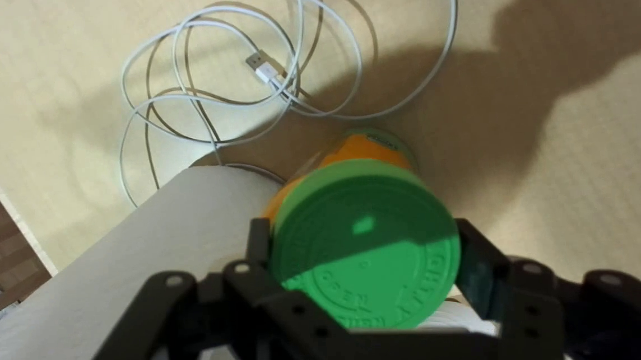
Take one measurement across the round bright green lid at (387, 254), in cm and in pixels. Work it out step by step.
Actual size ≈ 7.2 cm
Opposite edges: (291, 192), (447, 294)
Size in pixels = √((447 − 291)² + (294 − 192)²) = 186 px
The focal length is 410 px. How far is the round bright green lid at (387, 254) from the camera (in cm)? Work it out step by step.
Distance = focal length × actual size ÷ size in pixels = 410 × 7.2 ÷ 186 = 15.9 cm
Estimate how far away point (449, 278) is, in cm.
15.6
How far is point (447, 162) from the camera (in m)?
0.326
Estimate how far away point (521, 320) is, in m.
0.091
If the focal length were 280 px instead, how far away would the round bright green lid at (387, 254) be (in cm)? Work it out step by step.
Distance = focal length × actual size ÷ size in pixels = 280 × 7.2 ÷ 186 = 10.8 cm
